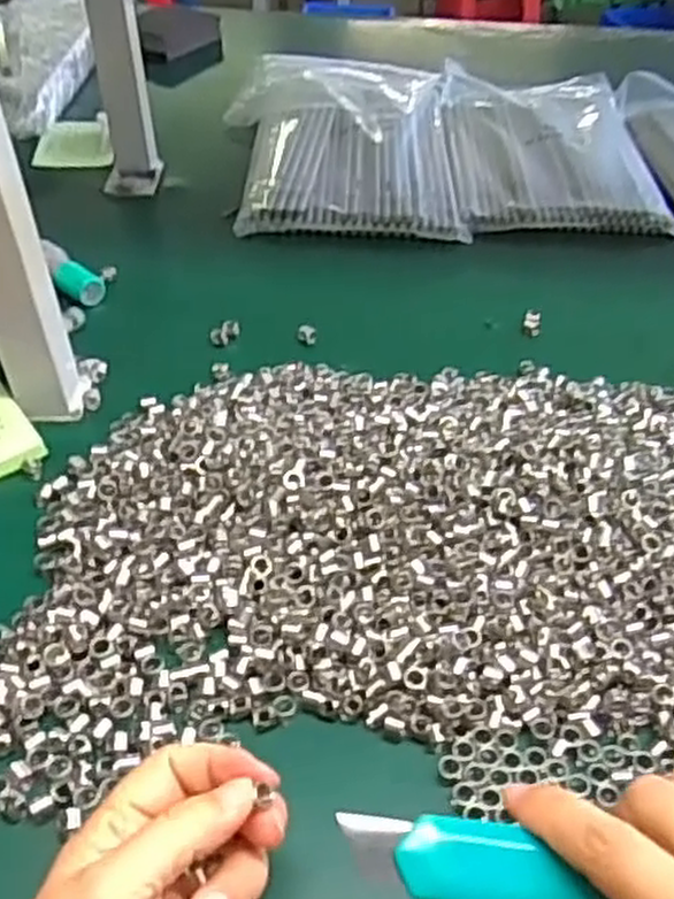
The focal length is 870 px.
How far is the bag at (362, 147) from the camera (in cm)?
80.8
